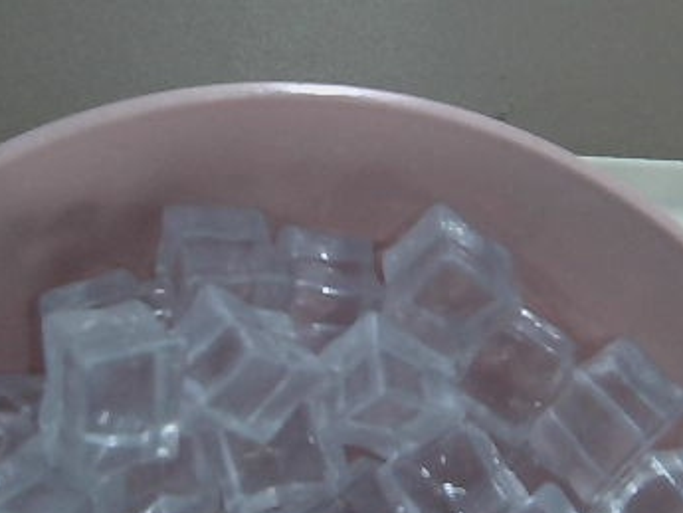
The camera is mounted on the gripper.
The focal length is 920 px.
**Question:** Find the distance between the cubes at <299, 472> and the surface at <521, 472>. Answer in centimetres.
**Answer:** 5.0 centimetres

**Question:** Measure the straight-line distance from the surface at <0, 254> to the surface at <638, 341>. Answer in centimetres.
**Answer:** 13.9 centimetres

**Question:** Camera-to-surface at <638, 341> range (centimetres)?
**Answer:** 20.5 centimetres

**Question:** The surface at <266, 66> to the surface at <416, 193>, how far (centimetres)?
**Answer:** 10.7 centimetres

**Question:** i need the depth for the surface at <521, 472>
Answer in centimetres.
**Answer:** 20.3 centimetres

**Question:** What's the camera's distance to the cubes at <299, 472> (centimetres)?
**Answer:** 19.1 centimetres

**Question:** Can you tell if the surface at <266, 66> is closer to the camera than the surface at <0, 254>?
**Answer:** Nope

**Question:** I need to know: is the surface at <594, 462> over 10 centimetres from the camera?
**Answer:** Yep

